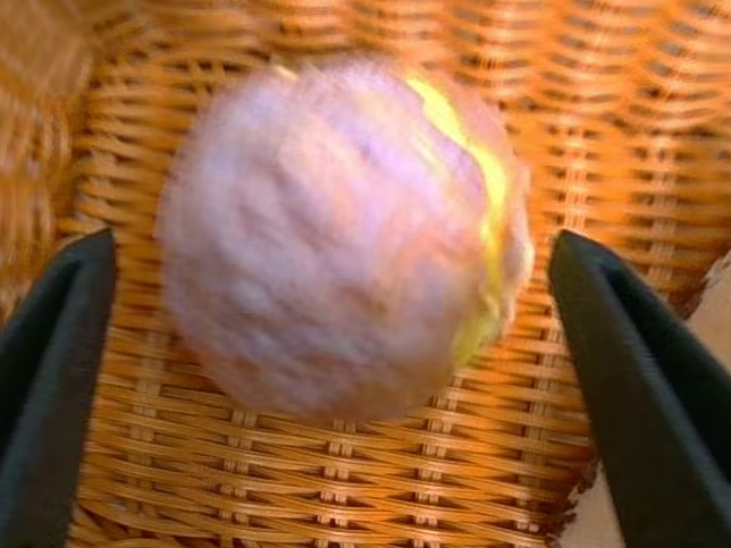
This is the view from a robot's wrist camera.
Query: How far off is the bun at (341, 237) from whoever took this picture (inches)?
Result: Roughly 4.9 inches
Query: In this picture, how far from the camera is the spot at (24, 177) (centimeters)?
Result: Roughly 16.5 centimeters
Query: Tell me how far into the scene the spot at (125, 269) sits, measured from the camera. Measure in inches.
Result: Roughly 7.0 inches
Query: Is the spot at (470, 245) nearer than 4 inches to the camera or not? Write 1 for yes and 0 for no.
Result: 0
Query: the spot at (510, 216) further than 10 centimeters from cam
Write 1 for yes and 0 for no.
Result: 1
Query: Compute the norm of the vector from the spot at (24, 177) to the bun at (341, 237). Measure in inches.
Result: Roughly 3.4 inches
